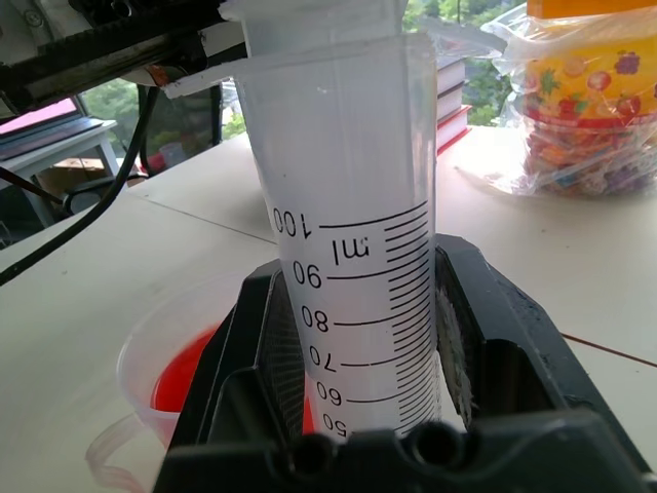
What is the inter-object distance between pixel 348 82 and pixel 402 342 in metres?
0.050

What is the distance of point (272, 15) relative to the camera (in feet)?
0.204

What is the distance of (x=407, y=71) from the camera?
2.49 inches

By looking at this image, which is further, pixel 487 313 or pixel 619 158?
pixel 619 158

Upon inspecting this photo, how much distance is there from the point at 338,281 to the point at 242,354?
21 millimetres

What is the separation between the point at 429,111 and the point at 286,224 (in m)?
0.032

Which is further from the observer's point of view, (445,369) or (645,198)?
(645,198)

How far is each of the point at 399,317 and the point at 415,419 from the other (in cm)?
2.9

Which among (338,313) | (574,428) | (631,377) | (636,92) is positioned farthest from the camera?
(636,92)

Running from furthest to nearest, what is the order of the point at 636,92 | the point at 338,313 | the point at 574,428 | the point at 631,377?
the point at 636,92 → the point at 631,377 → the point at 338,313 → the point at 574,428

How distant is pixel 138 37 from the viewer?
0.355ft

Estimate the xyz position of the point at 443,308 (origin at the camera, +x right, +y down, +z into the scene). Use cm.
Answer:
(2.4, 1.2, 7.9)

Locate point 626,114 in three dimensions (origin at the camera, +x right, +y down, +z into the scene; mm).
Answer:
(250, -109, 326)

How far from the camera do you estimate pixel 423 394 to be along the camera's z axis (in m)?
0.090

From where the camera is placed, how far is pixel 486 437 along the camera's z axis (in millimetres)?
56

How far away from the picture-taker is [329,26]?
0.203ft

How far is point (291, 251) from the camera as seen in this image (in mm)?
74

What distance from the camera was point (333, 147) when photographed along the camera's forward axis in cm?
6.5

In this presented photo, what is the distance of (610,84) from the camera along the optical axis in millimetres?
320

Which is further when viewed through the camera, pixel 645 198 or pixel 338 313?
pixel 645 198

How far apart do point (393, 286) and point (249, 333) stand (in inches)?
1.07

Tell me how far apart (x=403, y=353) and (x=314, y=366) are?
0.019m

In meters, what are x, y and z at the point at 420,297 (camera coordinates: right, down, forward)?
(0.019, 0.010, 0.079)
